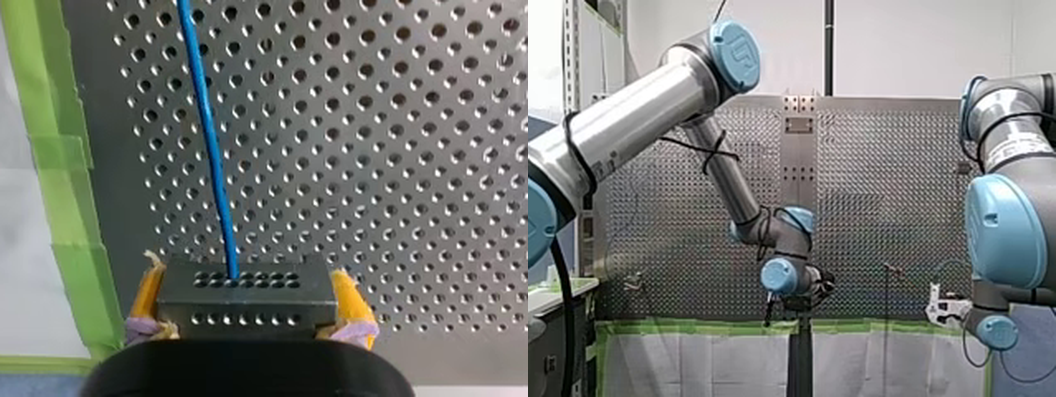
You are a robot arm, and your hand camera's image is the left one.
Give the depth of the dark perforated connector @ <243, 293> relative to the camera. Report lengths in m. About 0.114 m.
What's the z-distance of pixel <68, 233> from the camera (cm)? About 38.2 cm.
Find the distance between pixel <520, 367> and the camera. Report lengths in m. About 0.419 m.
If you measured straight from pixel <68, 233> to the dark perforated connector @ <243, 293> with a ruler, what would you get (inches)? About 12.1 in.
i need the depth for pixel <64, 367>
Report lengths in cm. About 46.7 cm.
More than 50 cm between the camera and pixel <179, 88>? No.
